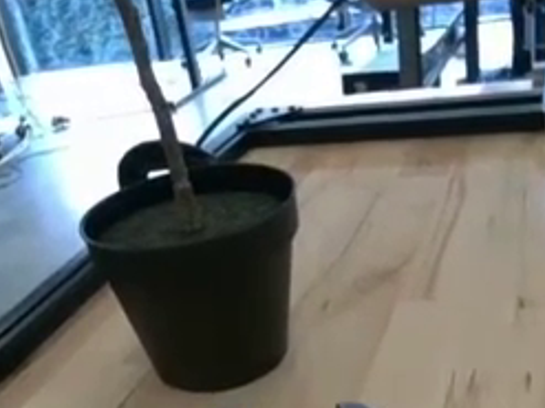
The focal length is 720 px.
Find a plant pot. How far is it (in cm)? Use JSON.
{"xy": [204, 285], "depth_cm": 35.9}
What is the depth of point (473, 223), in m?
0.531
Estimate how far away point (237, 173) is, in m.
0.436
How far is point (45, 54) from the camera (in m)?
4.749
